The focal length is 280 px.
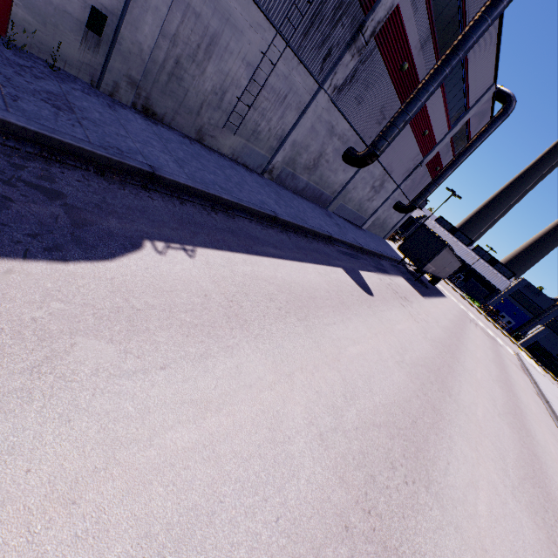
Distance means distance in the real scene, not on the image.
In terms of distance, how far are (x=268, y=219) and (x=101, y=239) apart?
6764 mm

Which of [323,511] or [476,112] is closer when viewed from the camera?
[323,511]

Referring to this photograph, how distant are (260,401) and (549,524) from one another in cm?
850

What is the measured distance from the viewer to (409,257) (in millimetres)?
23047

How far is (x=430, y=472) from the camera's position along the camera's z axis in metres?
5.25

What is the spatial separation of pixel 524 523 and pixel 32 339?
379 inches

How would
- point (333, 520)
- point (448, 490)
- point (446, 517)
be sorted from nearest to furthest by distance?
point (333, 520) → point (446, 517) → point (448, 490)

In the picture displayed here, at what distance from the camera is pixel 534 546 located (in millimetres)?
5621

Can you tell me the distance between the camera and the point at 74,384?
2672 millimetres

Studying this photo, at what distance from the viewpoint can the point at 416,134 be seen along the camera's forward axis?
842 inches

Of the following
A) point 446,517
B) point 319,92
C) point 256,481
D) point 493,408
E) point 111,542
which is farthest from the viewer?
point 319,92

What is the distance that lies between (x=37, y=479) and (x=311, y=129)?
53.6ft

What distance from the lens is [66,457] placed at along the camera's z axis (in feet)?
7.41

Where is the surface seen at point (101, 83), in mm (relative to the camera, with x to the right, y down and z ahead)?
(-5361, -5914, 8430)

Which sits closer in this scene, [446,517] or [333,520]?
[333,520]

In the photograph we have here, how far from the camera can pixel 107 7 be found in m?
7.52

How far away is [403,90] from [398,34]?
3.61 metres

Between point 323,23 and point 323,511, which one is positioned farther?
point 323,23

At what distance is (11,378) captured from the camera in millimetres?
2406

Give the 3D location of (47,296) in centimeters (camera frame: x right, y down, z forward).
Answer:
(-259, 20, 313)

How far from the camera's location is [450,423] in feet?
24.4

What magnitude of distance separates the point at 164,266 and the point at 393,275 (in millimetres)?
18558

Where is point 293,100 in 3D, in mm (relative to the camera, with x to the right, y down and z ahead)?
(667, -8273, 12945)
